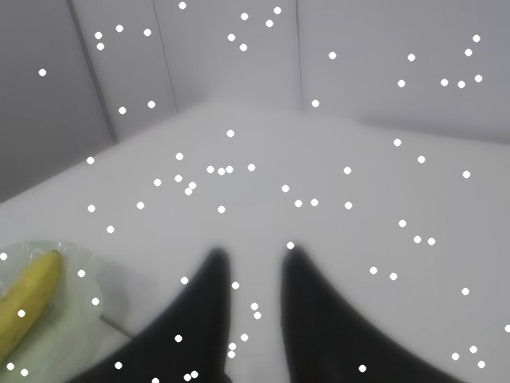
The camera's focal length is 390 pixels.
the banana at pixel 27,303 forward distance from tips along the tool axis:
9.0 inches.
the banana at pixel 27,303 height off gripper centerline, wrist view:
8.7 inches down.
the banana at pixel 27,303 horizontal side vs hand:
Left.
